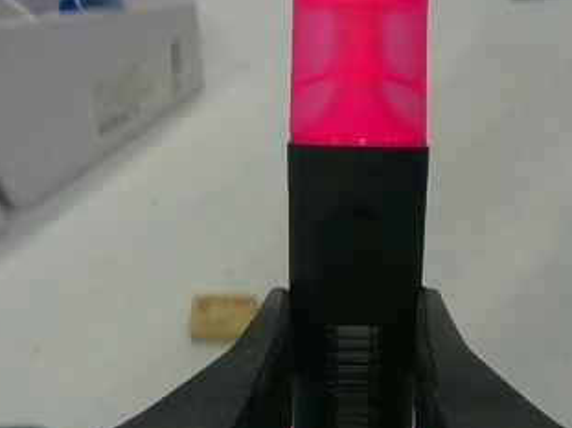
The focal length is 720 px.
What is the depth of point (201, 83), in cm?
45.8
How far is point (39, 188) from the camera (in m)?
0.394
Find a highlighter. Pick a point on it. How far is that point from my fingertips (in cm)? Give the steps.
Where the fingertips would meet: at (354, 344), depth ~ 14.8 cm
Highlighter: at (357, 221), depth ~ 12.7 cm
Ahead = object depth - fingertip depth = 12.7 - 14.8 = -2.1 cm
Right of the fingertips ~ 0.2 cm
Down from the fingertips ~ -2.5 cm
Total distance = sqrt(ahead**2 + right**2 + down**2) = sqrt((-2.1)**2 + 0.2**2 + (-2.5)**2) = 3.3 cm
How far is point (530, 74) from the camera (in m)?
0.508
